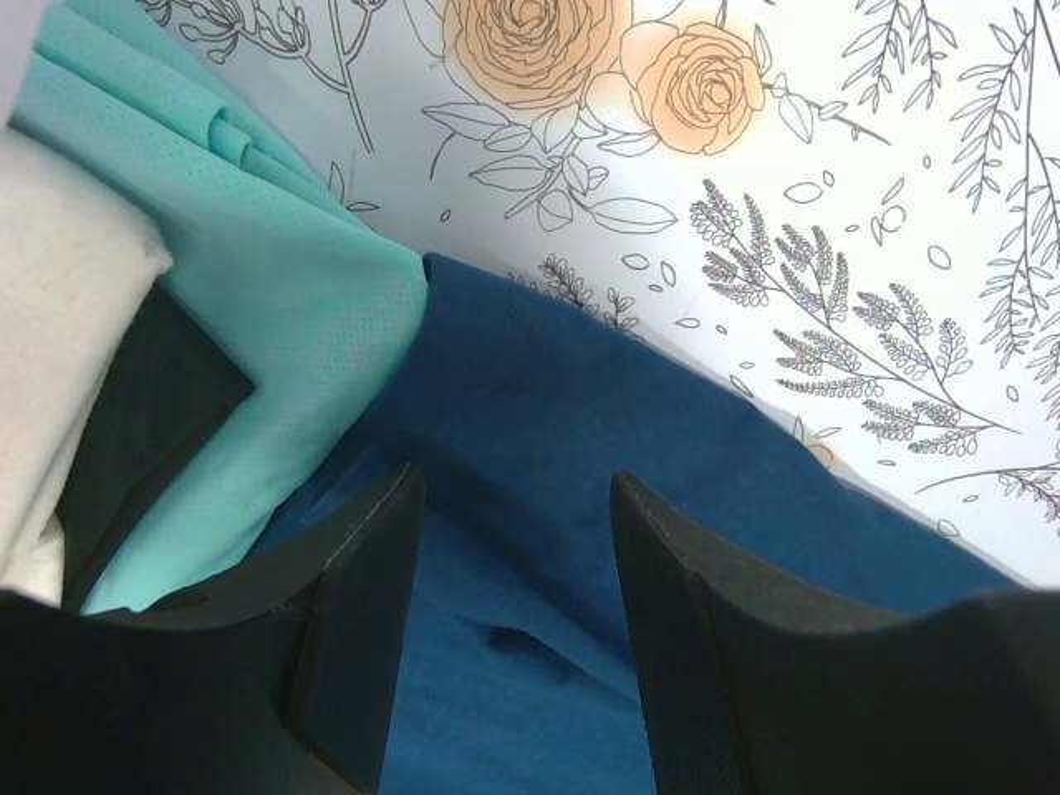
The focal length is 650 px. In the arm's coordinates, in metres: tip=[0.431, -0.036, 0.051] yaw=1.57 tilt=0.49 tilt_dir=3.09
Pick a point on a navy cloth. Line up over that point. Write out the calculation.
Navy cloth: at (520, 401)
Spot straight below the gripper: (510, 448)
Error right in the image ~ 0.003 m
Error up in the image ~ 0.013 m
Image right, in the arm's axes = (cos(yaw), sin(yaw)) = (cos(1.57), sin(1.57)) = (0.001, 1.000)
Image up, in the arm's axes = (-sin(yaw), cos(yaw)) = (-1.000, 0.001)
Move = error right * image right + error up * image up = 0.003 * (0.001, 1.000) + 0.013 * (-1.000, 0.001) = (-0.013, 0.003) m
Target = tip + move = (0.431, -0.036) + (-0.013, 0.003) = (0.418, -0.033) m
Distance to move = sqrt((-0.013)**2 + 0.003**2) = 0.013 m
Lined up before moving (within 0.02 m)? 0.013 < 0.02, so yes
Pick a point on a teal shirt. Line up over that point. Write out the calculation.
Teal shirt: at (315, 302)
Spot straight below the gripper: (510, 448)
Error right in the image ~ -0.042 m
Error up in the image ~ 0.040 m
Image right, in the arm's axes = (cos(yaw), sin(yaw)) = (cos(1.57), sin(1.57)) = (0.001, 1.000)
Image up, in the arm's axes = (-sin(yaw), cos(yaw)) = (-1.000, 0.001)
Move = error right * image right + error up * image up = -0.042 * (0.001, 1.000) + 0.040 * (-1.000, 0.001) = (-0.040, -0.042) m
Target = tip + move = (0.431, -0.036) + (-0.040, -0.042) = (0.391, -0.078) m
Distance to move = sqrt((-0.040)**2 + (-0.042)**2) = 0.058 m
Lined up before moving (within 0.02 m)? 0.058 >= 0.02, so no
